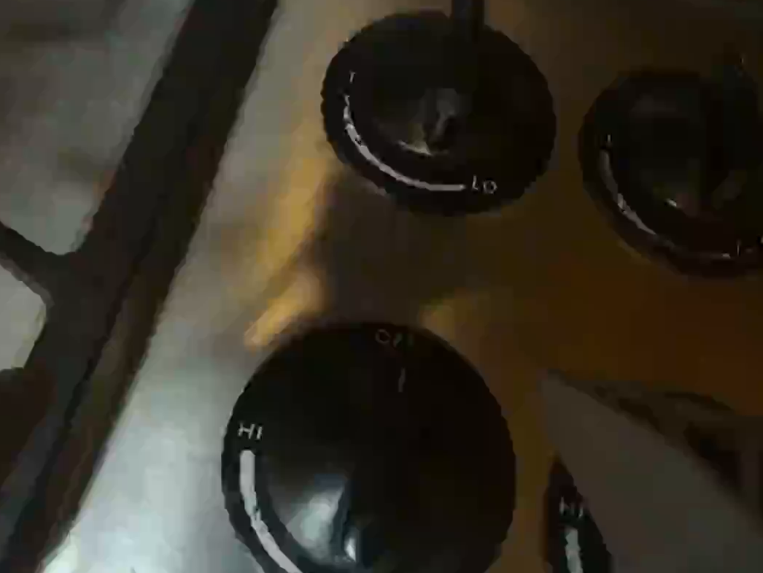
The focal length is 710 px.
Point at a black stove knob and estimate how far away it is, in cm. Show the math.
Location: (370, 467)
Edge pixels: (222, 474), (514, 474)
Apparent size = 514 − 222 = 292 px
Physical size ≈ 6.8 cm
Depth = focal length × physical size / apparent size = 710 × 6.8 / 292 = 16.5 cm
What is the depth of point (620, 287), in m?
0.185
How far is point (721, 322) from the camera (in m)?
0.181
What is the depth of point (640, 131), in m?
0.199
